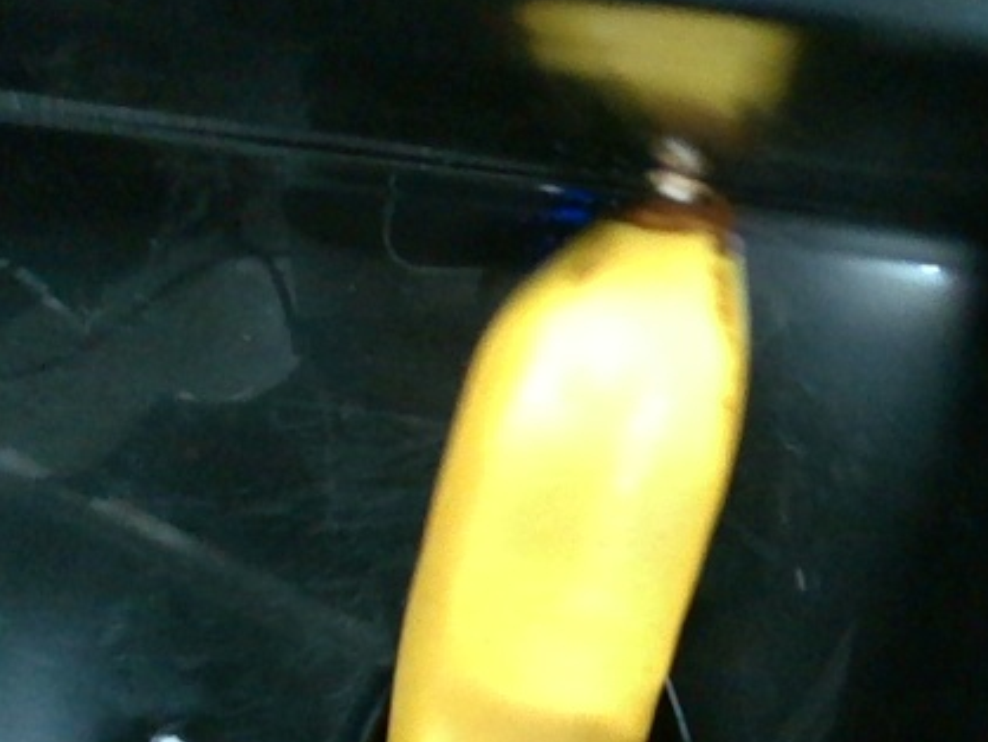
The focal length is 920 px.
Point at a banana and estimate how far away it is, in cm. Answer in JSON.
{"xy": [599, 419], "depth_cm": 11.5}
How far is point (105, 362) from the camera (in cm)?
16.4
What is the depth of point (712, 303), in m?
0.12
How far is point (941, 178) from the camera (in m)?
0.12
